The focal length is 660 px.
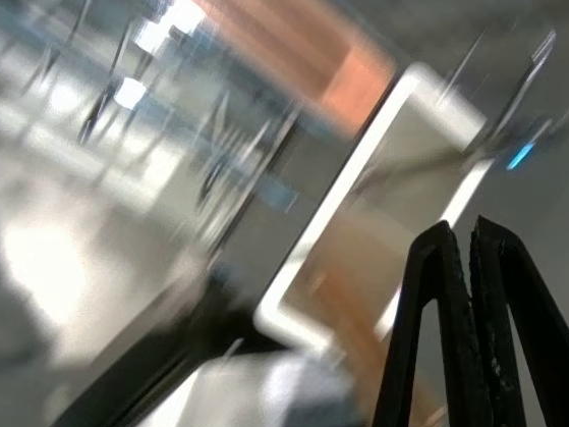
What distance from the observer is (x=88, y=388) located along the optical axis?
943 mm

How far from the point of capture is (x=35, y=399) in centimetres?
92.7

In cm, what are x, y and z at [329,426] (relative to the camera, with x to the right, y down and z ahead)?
(5.2, 24.8, 75.8)

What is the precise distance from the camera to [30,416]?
3.043 ft

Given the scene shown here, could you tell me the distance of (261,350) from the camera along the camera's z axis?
2.382 feet

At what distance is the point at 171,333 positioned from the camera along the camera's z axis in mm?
964

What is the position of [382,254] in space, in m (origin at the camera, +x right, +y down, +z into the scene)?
(0.061, 0.025, 0.408)

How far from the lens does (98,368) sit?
0.944 meters

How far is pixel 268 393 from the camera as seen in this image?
72.9cm

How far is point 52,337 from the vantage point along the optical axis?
3.033 ft

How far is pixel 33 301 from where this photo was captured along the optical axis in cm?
91.0

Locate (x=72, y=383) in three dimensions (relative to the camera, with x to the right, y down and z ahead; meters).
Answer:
(-0.277, 0.230, 0.937)

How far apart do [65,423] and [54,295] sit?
7.01 inches
